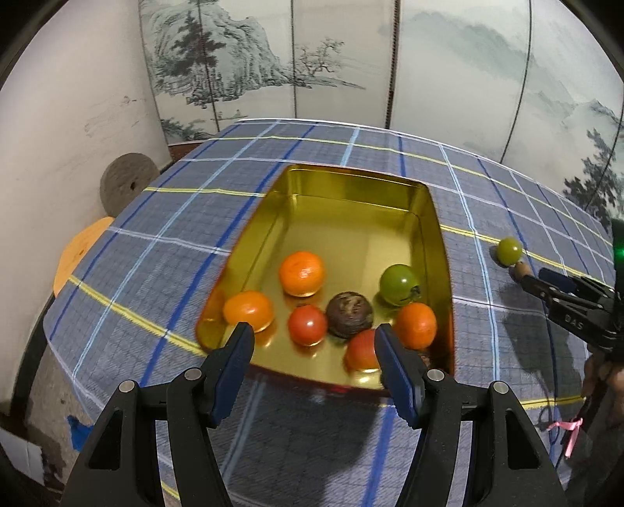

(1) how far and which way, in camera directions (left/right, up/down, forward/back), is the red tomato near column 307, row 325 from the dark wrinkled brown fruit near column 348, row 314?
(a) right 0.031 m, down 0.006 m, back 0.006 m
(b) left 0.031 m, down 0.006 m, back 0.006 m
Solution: (b)
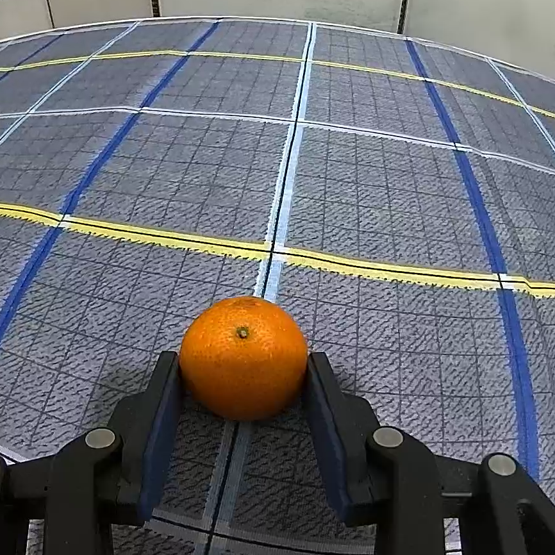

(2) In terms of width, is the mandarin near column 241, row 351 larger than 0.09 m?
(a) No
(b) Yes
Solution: (a)
